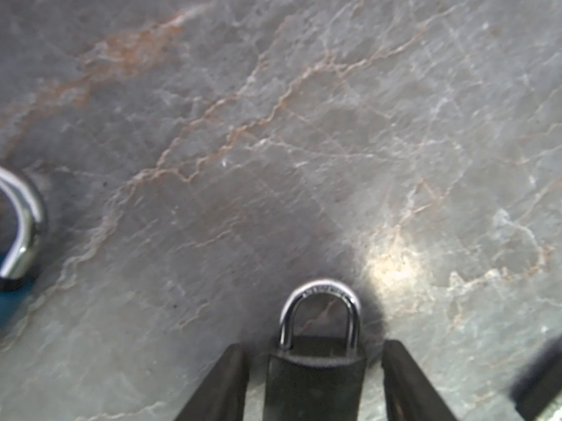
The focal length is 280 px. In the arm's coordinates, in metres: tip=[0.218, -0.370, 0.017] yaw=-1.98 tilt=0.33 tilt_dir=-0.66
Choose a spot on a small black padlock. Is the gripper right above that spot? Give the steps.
Small black padlock: at (313, 387)
Where the gripper would land: (307, 363)
Offset right in the image ≈ 0.001 m
Offset up in the image ≈ -0.001 m
Image right, in the arm's axes = (cos(yaw), sin(yaw)) = (cos(-1.98), sin(-1.98)) = (-0.398, -0.917)
Image up, in the arm's axes = (-sin(yaw), cos(yaw)) = (0.917, -0.398)
Move = offset right × image right + offset up × image up = 0.001 × (-0.398, -0.917) + (-0.001) × (0.917, -0.398) = (-0.001, -0.001) m
New position = tip + move = (0.218, -0.370) + (-0.001, -0.001) = (0.217, -0.371) m
Distance to move = √((-0.001)² + (-0.001)²) = 0.001 m
Lined up (within 0.02 m)? 0.001 < 0.02, so yes
